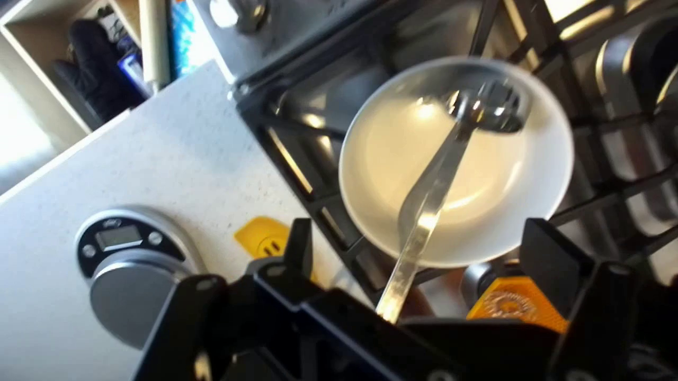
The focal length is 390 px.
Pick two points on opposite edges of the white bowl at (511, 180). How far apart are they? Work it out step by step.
Physical size ≈ 18.2 cm
Opposite edges: (340, 162), (572, 162)
Size in the image = 572 - 340 = 232 px
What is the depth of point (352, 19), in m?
0.343
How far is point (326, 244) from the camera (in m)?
0.469
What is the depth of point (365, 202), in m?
0.346
